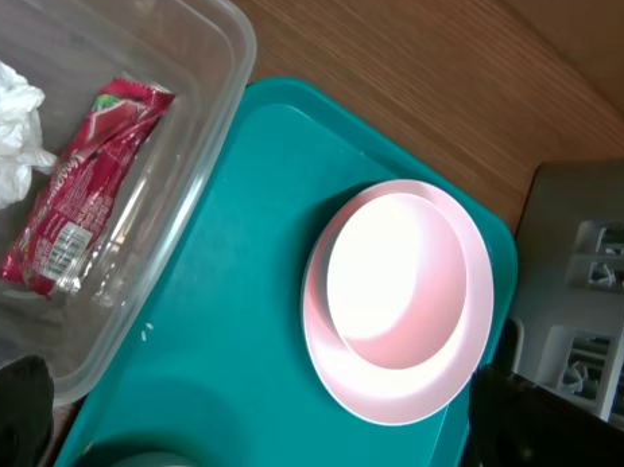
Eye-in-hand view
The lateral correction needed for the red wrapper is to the left.
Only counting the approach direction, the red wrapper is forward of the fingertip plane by 15.1 centimetres.
